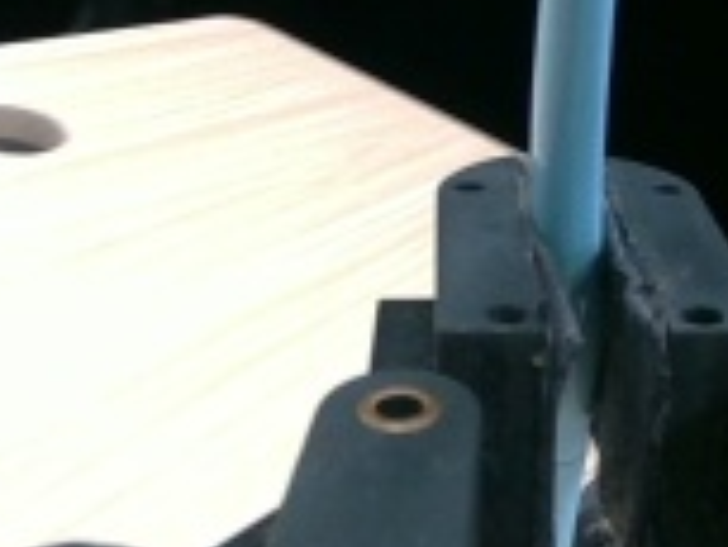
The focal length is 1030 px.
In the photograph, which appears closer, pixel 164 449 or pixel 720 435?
pixel 720 435

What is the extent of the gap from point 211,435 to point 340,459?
284 mm

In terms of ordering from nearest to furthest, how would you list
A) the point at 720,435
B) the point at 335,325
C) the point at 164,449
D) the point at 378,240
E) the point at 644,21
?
the point at 720,435, the point at 164,449, the point at 335,325, the point at 378,240, the point at 644,21

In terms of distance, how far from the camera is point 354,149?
56.4 cm

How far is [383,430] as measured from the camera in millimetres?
71

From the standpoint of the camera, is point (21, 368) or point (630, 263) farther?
point (21, 368)

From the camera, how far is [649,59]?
1.053 meters

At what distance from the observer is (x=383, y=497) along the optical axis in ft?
0.210

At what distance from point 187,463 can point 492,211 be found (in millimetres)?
250

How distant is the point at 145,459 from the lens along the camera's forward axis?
33.0cm

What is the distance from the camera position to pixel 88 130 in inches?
19.86

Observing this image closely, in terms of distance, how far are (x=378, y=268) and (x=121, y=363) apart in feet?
0.440

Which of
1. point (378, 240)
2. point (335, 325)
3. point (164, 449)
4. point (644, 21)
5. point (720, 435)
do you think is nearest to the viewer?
point (720, 435)

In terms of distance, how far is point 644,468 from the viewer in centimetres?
8.0

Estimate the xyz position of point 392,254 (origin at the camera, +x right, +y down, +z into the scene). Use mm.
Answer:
(14, -9, 475)

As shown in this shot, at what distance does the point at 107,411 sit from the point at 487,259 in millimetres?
273

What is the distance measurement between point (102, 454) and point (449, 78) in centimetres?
92.8

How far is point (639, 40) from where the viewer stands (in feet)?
3.456

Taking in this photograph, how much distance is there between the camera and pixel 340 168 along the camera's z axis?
21.10 inches

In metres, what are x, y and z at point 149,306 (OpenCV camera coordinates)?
(-0.078, 0.011, 0.396)

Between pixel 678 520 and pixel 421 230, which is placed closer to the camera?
pixel 678 520

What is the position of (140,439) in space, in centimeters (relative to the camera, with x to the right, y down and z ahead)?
(-6.8, 5.1, 33.7)

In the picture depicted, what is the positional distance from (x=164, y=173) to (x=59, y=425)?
0.179 m
